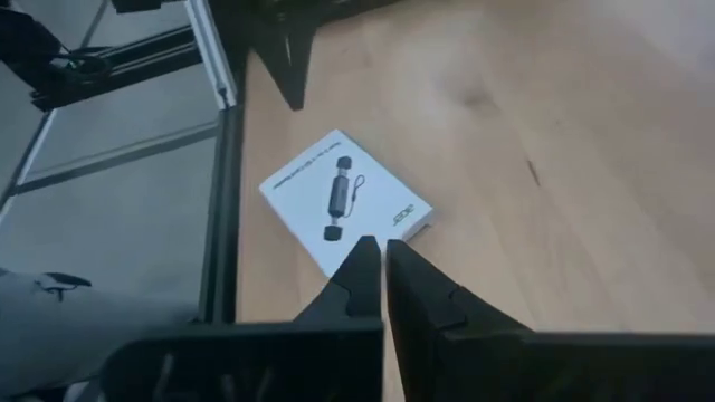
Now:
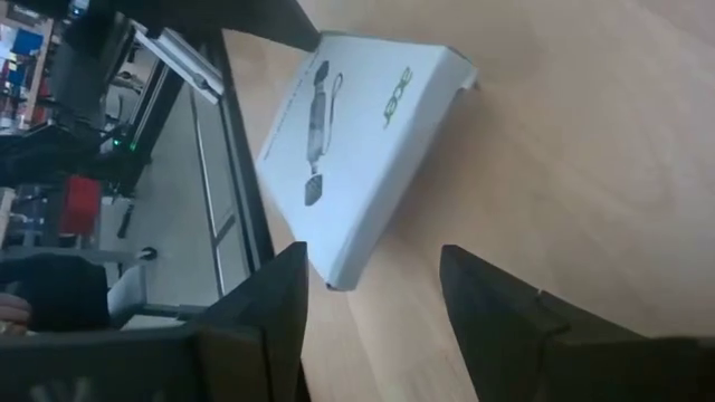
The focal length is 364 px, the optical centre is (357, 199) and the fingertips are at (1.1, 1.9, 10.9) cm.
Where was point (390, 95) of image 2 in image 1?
[399, 211]
